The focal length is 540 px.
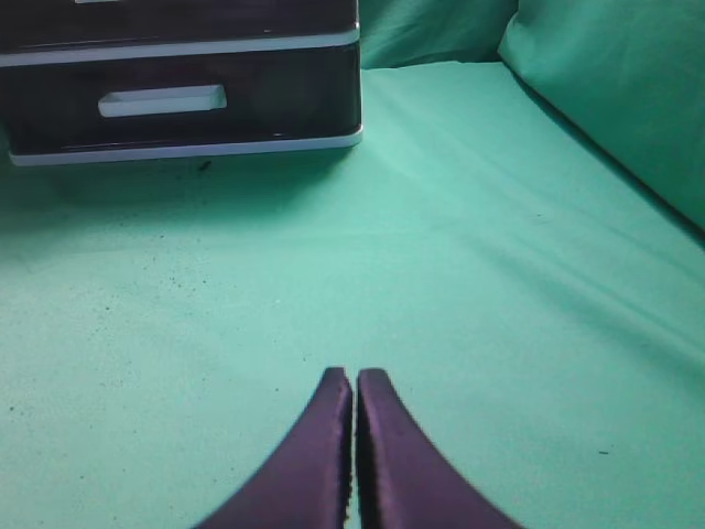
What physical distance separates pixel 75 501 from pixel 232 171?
0.291m

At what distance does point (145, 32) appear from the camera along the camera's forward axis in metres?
0.428

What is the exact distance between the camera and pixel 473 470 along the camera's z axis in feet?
0.790

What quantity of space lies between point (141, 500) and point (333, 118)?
1.104 ft

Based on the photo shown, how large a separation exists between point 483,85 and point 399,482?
57.4cm

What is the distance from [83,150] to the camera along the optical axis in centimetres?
49.2

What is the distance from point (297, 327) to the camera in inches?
12.42

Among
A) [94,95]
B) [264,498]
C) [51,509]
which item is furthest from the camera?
[94,95]

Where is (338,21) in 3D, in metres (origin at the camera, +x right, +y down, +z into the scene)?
(-0.013, -0.177, 0.430)

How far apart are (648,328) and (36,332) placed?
354 millimetres

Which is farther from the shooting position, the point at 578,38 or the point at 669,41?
the point at 578,38

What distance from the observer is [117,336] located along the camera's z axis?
0.320 metres

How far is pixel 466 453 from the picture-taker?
0.810 ft

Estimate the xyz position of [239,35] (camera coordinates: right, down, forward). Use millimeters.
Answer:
(-91, -166, 431)

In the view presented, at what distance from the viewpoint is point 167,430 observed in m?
0.267

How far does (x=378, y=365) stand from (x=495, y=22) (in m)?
0.500

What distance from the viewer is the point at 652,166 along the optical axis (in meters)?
0.399

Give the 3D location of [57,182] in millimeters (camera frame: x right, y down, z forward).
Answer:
(-259, -54, 475)

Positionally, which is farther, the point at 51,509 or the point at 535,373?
the point at 535,373

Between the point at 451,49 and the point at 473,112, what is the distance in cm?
15.6

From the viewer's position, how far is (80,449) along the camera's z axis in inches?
10.30

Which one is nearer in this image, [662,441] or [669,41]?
[662,441]

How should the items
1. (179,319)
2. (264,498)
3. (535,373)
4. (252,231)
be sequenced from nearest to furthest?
(264,498) → (535,373) → (179,319) → (252,231)
